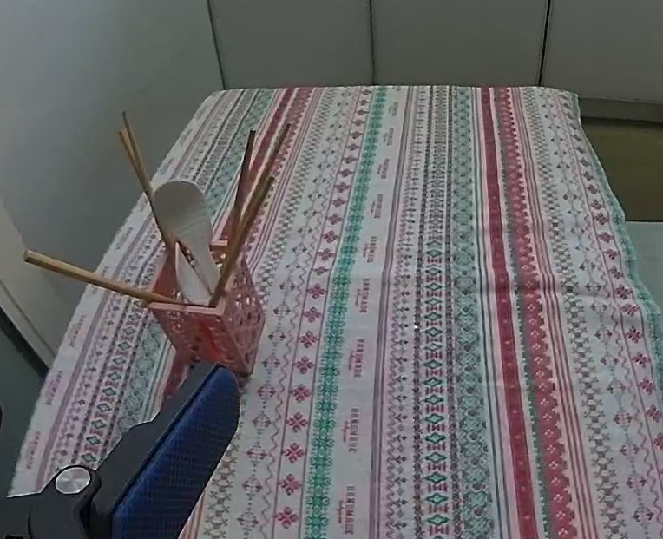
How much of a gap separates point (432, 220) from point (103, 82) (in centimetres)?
65.0

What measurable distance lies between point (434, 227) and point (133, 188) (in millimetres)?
663

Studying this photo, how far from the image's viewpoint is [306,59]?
1.254m

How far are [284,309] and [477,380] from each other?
0.204m

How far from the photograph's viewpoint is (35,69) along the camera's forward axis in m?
0.680

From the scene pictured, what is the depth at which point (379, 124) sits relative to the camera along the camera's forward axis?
74.9cm

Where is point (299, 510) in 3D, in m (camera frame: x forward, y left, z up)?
(0.404, 0.034, -0.194)

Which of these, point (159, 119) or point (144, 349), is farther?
point (159, 119)

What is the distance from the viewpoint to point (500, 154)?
0.671 metres

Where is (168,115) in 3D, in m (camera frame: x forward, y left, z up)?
(1.105, 0.369, 0.320)

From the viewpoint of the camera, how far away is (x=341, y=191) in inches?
26.13

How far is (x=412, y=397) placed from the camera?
0.458 meters

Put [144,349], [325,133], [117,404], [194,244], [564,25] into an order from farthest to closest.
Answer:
[564,25] > [325,133] > [144,349] > [117,404] > [194,244]

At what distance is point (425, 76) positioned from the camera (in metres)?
1.224

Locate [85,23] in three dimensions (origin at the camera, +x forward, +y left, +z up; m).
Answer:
(0.773, 0.442, 0.388)

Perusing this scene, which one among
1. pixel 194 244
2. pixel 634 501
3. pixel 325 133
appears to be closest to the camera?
pixel 634 501

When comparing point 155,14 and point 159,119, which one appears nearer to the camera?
point 155,14

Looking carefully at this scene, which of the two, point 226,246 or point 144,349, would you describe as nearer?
point 226,246

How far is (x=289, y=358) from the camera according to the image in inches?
19.78

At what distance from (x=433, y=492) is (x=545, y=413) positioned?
0.393 ft

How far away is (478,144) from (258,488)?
0.515 metres

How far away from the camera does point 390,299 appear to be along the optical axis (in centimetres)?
53.3

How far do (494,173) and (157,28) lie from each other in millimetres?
773
